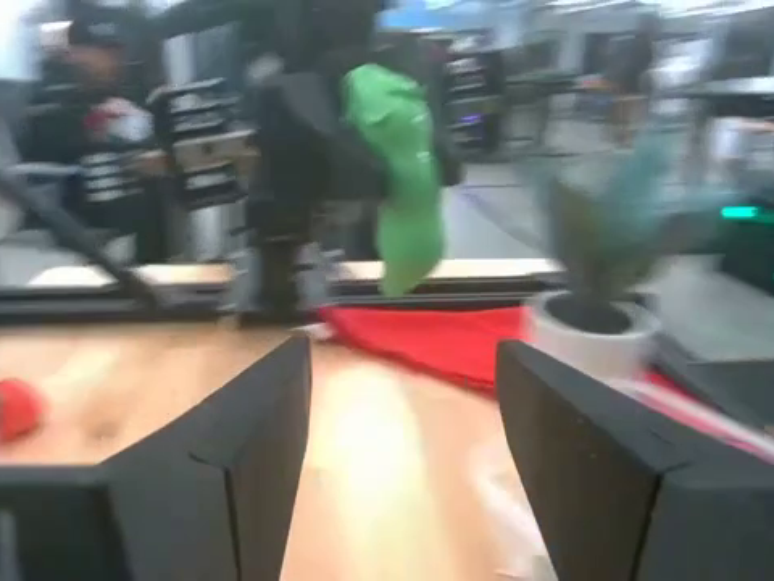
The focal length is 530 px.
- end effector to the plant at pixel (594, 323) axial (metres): 0.31
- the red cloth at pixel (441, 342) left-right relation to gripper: right
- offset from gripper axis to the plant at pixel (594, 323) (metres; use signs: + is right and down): [0.20, 0.13]
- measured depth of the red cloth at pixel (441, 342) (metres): 0.54
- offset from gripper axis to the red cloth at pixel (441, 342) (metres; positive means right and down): [0.08, 0.19]
